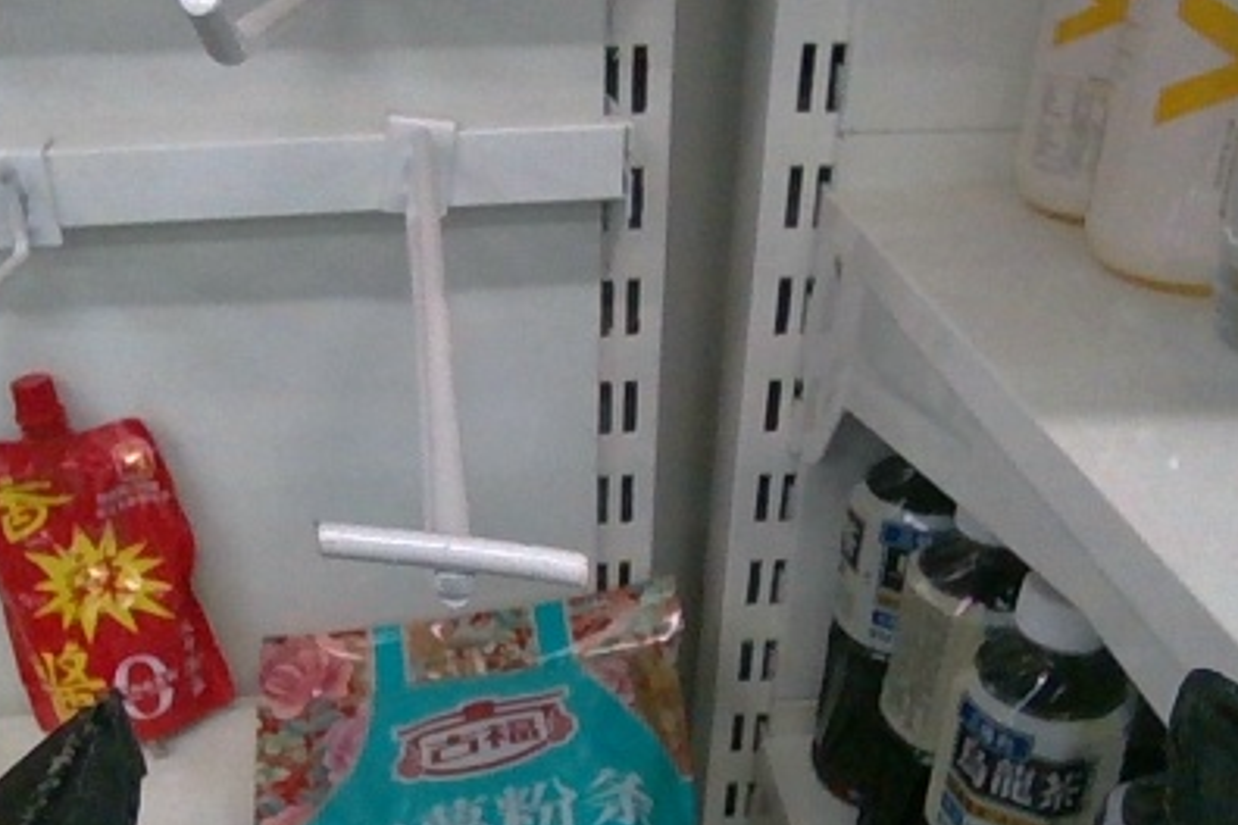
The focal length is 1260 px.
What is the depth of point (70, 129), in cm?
46.5
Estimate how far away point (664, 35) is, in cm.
49.7
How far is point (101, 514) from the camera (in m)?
0.543
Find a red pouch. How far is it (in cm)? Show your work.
Position in the image: (82, 535)
Opposite edges: (21, 380), (158, 739)
Size in pixels = sqrt((158 - 21)^2 + (739 - 380)^2) = 384 px
Actual size ≈ 17.5 cm
Depth = focal length * actual size / size in pixels = 1260 * 17.5 / 384 = 57.4 cm
